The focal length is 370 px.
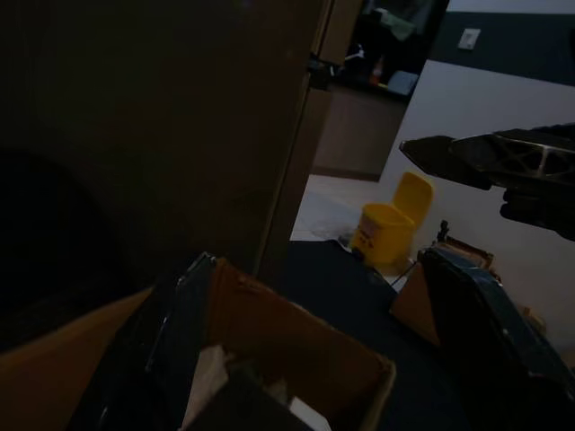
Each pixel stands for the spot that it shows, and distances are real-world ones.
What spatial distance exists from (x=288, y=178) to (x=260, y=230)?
0.383 ft

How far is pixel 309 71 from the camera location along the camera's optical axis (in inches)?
23.56

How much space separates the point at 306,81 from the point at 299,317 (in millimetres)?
380

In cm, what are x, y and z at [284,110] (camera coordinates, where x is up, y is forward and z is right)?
(17.4, 61.2, -1.1)

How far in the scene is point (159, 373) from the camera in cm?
7.0

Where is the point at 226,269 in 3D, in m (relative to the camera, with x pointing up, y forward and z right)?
(-0.092, 0.614, -0.107)

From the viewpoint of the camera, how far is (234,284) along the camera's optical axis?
61.2 cm

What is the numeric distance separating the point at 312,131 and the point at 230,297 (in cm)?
32.0

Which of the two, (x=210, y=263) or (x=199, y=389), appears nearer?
(x=210, y=263)

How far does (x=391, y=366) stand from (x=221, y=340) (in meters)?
0.30

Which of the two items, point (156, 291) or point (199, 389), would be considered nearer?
point (156, 291)

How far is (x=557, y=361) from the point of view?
0.07m

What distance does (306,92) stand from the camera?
61.3 centimetres

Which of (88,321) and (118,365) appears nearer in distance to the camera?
(118,365)

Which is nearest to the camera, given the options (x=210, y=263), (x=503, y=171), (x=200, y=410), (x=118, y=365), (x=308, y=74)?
(x=118, y=365)

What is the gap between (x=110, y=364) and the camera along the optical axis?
0.07 metres

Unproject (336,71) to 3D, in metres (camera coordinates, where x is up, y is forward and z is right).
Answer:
(0.248, 0.630, 0.079)

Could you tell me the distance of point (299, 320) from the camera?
0.56 meters

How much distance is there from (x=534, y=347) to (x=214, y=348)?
0.50m

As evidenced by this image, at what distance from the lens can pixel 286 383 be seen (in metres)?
0.59

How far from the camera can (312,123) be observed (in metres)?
0.64

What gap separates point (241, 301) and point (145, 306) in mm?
548

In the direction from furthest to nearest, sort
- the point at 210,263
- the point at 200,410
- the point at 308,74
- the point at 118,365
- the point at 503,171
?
the point at 308,74, the point at 200,410, the point at 503,171, the point at 210,263, the point at 118,365
